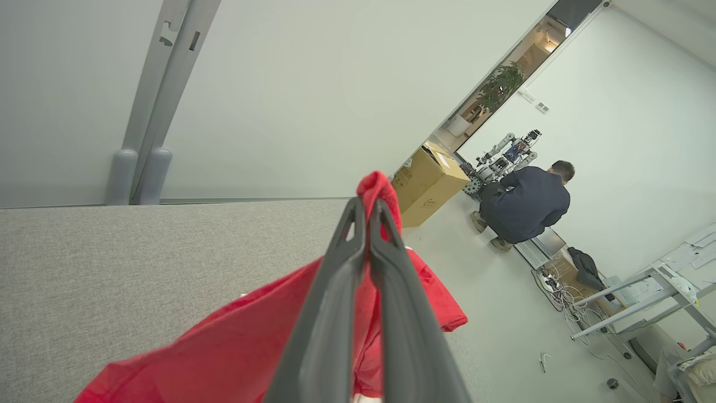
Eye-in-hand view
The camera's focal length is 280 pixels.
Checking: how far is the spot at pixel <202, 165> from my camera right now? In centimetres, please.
63.4 centimetres
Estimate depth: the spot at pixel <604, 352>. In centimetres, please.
221.2 centimetres
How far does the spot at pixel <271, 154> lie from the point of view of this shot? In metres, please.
0.734 metres
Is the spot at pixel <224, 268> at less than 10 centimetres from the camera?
No
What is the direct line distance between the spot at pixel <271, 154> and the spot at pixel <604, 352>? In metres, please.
3.160 metres
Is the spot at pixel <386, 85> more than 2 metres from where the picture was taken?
No
